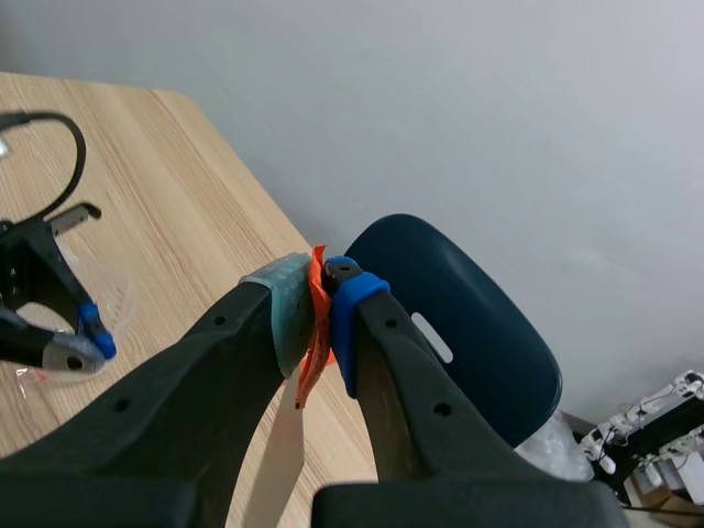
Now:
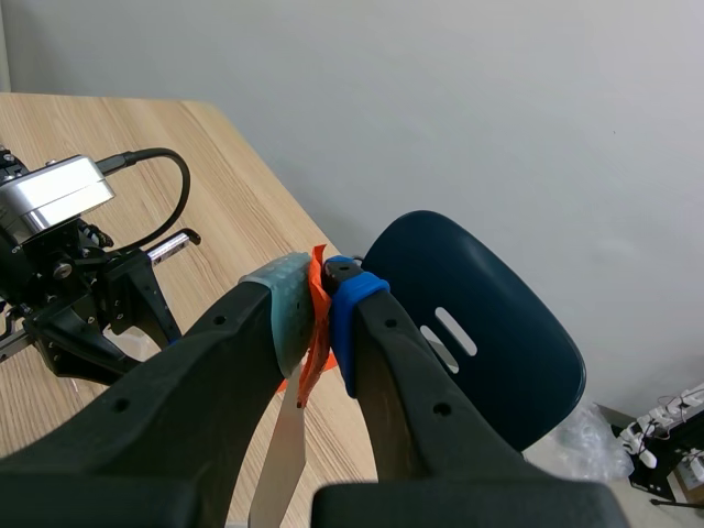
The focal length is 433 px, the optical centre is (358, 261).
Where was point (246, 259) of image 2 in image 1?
[219, 257]
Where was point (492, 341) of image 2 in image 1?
[468, 348]
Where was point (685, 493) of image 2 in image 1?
[640, 497]
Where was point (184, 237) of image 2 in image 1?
moved
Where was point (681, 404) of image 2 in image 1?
[639, 411]
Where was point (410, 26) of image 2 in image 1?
[393, 28]
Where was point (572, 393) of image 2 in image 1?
[549, 399]
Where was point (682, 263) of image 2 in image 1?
[645, 275]
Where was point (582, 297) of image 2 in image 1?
[550, 306]
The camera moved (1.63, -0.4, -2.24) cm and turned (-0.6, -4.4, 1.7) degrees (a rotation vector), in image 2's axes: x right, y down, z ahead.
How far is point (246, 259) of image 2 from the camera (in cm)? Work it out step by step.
Same point in image 1: (219, 257)
Lens distortion: small
With the camera's turn undone = (219, 257) rotated by (0.6, 4.4, -1.7) degrees = (255, 256)
Disparity in x = 255 - 246 = 9 px, too small to triangulate
Depth by eye: about 63.6 cm
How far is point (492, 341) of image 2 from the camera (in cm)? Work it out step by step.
Same point in image 1: (468, 348)
Lens distortion: small
With the camera's turn undone = (468, 348) rotated by (0.6, 4.4, -1.7) degrees = (506, 341)
Disparity in x = 506 - 492 = 14 px
Pixels from centre = 506 - 358 = 148 px
Depth = (focal length * move right - pixels from centre * move ahead) / disparity = (433 * 1.63 - 148 * (-2.24)) / 14 = (705.79 - (-331.52)) / 14 = 1037.31 / 14 = 74.1 cm
